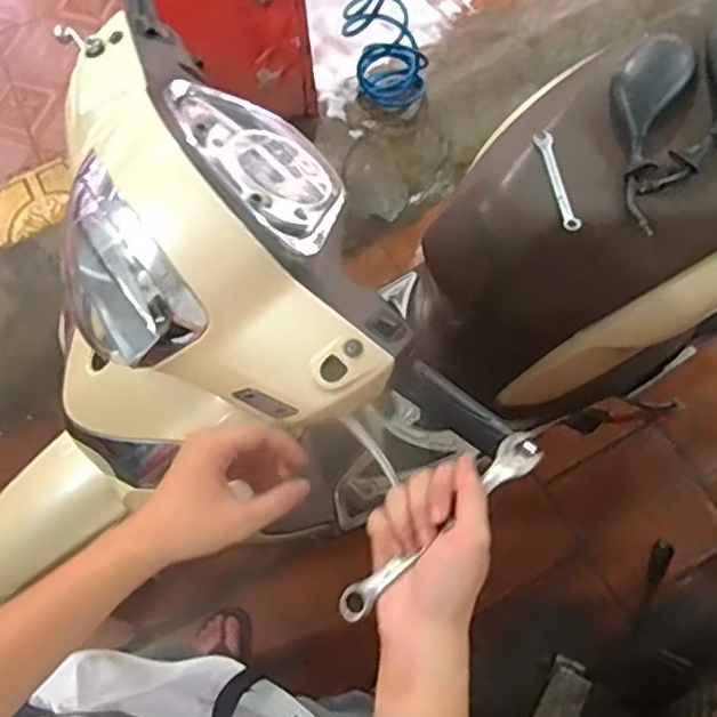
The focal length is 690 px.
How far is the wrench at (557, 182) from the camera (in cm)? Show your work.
Opposite edges: (540, 133), (575, 232)
Physical size across the line of sight ≈ 13.5 cm
Size in the image = √((575 - 540)² + (232 - 133)²) = 105 px
Distance = focal length · physical size / size in the image = 690 · 13.5 / 105 = 88.7 cm
